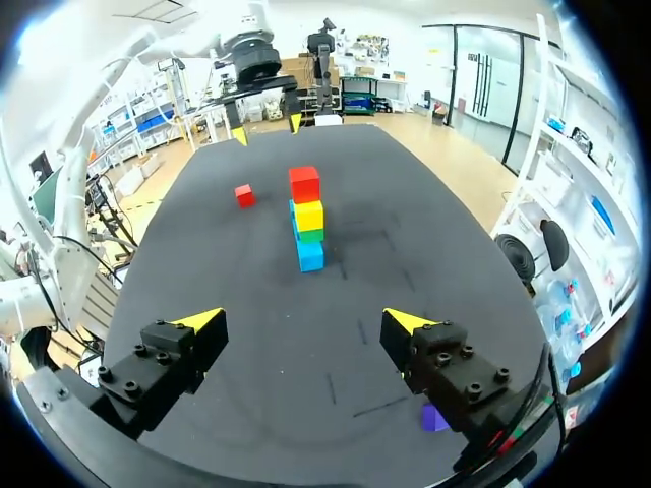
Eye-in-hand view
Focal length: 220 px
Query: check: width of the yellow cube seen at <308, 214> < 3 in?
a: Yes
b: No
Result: a
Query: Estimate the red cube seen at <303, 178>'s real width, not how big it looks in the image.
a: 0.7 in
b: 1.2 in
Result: b
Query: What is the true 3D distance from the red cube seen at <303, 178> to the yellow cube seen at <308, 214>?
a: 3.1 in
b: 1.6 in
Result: b
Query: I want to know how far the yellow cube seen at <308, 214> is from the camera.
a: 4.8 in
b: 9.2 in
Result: b
